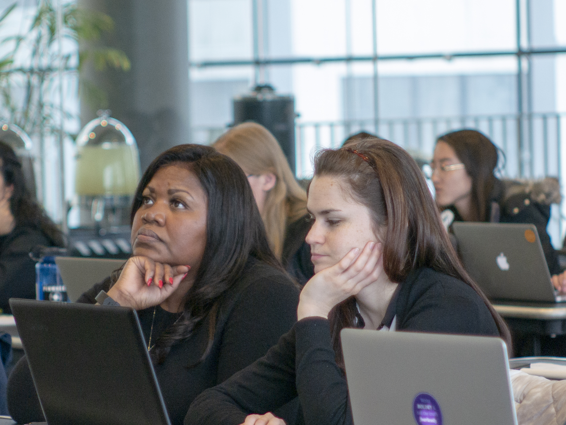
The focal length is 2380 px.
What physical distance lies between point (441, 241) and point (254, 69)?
14446 mm

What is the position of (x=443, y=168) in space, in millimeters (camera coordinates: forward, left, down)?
(9267, -627, -173)

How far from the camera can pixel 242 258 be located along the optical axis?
197 inches

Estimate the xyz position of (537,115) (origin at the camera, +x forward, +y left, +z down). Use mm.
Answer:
(17075, -1826, -698)

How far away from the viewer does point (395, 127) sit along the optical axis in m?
18.3

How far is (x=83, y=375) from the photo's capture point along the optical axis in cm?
356

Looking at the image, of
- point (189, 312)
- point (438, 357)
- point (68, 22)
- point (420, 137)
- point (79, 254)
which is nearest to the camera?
point (438, 357)

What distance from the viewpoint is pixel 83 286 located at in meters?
7.53

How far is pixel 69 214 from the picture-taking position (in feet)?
47.9

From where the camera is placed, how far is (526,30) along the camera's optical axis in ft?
55.8

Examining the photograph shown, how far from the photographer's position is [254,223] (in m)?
5.11

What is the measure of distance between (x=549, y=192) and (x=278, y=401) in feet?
17.0

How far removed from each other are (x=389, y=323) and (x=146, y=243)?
0.93 metres

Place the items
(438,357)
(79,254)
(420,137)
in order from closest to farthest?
(438,357) → (79,254) → (420,137)

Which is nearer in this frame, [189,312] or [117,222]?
[189,312]

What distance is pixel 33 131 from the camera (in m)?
15.7

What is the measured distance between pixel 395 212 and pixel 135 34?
11908mm

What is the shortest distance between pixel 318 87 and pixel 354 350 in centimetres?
1560

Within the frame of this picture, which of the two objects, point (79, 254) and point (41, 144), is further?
point (41, 144)

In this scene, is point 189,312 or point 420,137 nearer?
point 189,312

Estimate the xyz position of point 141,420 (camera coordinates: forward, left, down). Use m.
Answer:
(3.44, 0.21, 0.30)

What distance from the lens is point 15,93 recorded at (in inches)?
712

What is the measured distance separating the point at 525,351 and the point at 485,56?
359 inches
